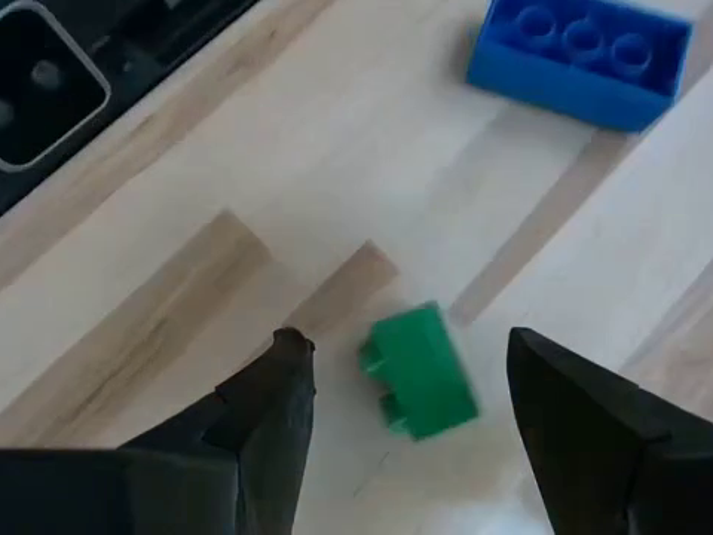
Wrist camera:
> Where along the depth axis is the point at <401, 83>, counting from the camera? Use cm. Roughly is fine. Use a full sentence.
In camera coordinates, the point at <401, 83> has a depth of 18 cm.
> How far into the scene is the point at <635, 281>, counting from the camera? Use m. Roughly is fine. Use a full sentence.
The point at <635, 281> sits 0.16 m from the camera.
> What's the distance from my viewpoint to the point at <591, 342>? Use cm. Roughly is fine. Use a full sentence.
The camera sees the point at <591, 342> at a depth of 16 cm.
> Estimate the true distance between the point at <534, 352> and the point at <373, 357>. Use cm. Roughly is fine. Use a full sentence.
distance from the point at <534, 352> to the point at <373, 357> is roughly 5 cm
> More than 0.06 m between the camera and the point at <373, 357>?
yes
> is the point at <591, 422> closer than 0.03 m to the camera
no
